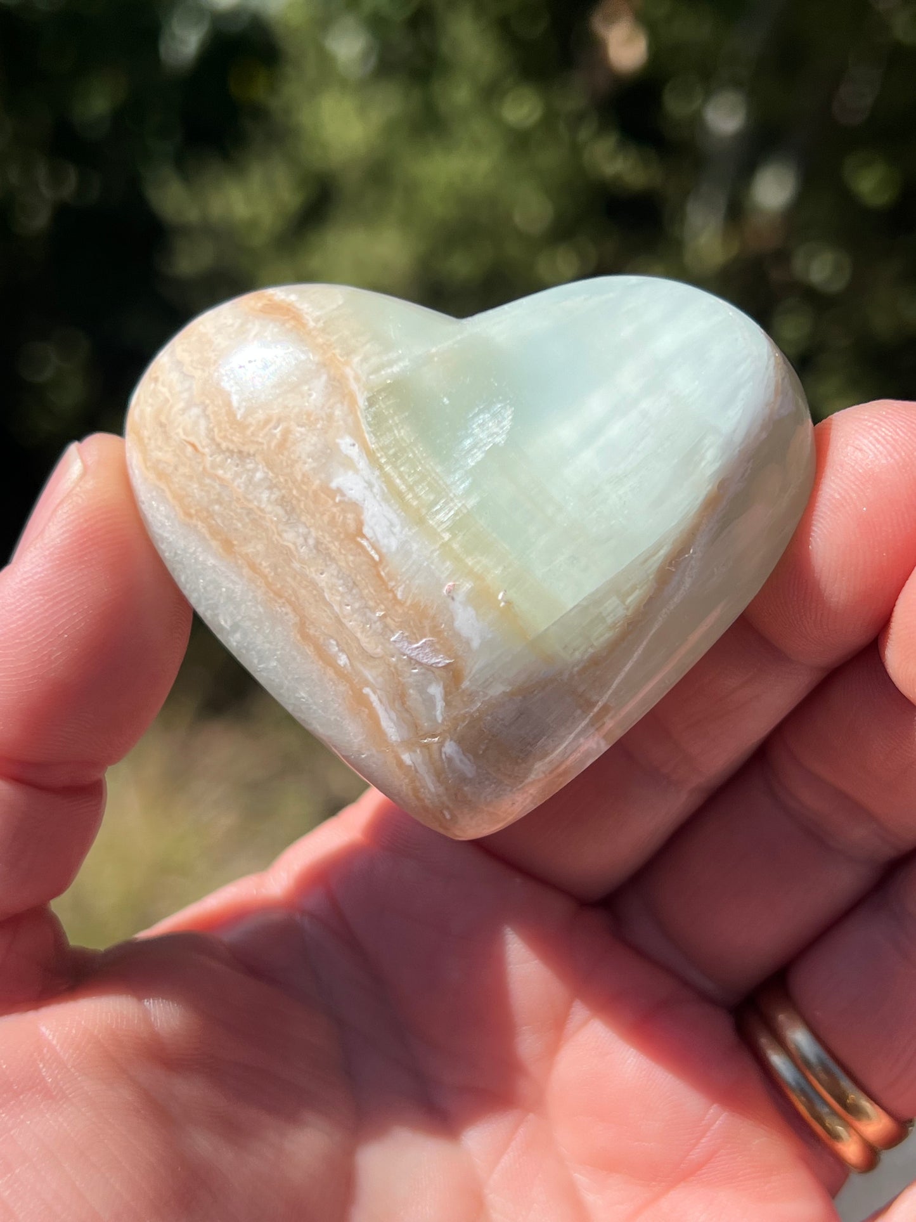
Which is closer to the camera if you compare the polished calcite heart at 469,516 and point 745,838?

Should be the polished calcite heart at 469,516.

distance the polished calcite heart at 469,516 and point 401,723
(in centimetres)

Close to 2.2 cm.

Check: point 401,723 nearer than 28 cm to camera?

yes

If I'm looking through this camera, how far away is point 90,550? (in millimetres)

Roughly 137 mm.

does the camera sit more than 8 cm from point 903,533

yes

